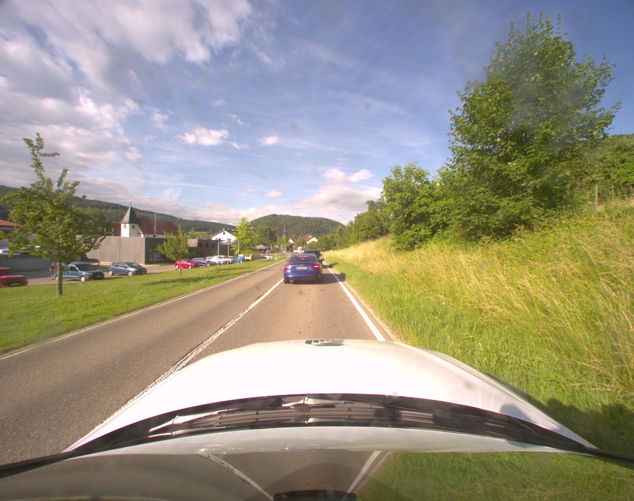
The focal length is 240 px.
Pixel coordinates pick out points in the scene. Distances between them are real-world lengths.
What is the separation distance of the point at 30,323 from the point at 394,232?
16.9 m

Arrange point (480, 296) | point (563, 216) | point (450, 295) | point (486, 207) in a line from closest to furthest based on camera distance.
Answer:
point (480, 296) < point (450, 295) < point (563, 216) < point (486, 207)

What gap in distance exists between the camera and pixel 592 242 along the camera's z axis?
5.07m

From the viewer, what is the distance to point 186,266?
3720 centimetres

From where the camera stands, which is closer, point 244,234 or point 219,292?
point 219,292

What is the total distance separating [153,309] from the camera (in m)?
6.42

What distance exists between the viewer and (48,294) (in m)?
12.4

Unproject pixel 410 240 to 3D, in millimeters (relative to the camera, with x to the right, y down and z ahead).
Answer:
(5968, -546, 15886)

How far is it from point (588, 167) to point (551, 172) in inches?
57.1

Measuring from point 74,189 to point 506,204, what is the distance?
19102mm

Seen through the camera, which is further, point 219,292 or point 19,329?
point 219,292

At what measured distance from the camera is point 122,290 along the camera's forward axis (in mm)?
11500

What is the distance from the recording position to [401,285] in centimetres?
879

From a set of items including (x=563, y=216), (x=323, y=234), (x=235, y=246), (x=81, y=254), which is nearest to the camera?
(x=563, y=216)

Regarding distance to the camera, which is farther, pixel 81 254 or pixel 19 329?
pixel 81 254

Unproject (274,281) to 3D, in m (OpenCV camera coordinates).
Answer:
(-2.32, 1.61, 11.79)

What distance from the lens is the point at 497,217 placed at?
8627 mm

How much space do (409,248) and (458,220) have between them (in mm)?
7677

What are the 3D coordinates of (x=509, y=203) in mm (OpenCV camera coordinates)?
(6727, -1619, 8494)

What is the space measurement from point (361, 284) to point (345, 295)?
157 cm

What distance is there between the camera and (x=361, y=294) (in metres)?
7.95

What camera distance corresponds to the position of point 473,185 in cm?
977

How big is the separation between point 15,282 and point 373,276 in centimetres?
2587
